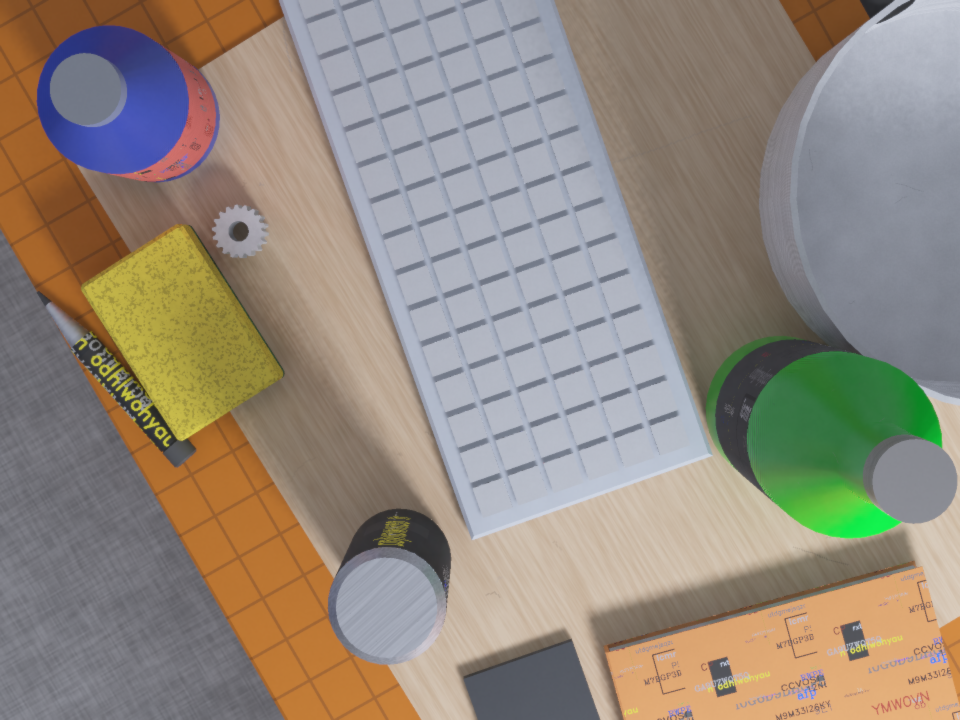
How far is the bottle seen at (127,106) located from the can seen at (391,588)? roughly 24.0cm
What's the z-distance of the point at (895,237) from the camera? roughly 94.8cm
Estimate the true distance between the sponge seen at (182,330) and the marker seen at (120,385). roughly 5.0cm
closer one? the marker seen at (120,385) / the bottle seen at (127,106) the bottle
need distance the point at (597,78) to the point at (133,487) roughly 94.2cm
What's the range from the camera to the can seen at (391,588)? roughly 82.8cm
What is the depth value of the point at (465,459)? roughly 94.2cm
